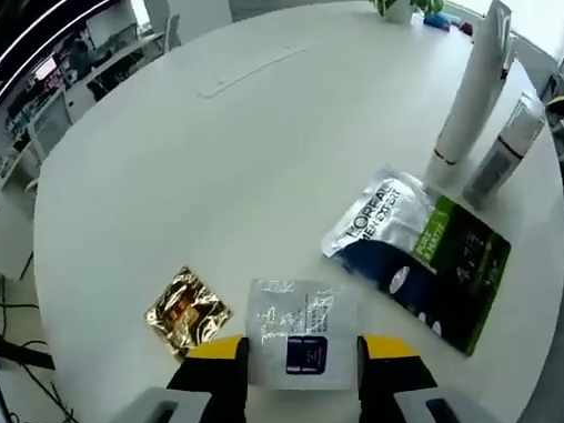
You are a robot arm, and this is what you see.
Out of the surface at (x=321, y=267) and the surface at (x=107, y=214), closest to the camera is the surface at (x=321, y=267).
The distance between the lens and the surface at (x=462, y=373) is 0.107 metres.
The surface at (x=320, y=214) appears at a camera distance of 0.199 metres.
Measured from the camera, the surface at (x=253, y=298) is 0.133 metres away.
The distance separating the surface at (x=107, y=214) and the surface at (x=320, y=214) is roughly 0.272 metres.
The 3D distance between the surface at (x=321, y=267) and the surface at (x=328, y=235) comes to 0.026 metres.
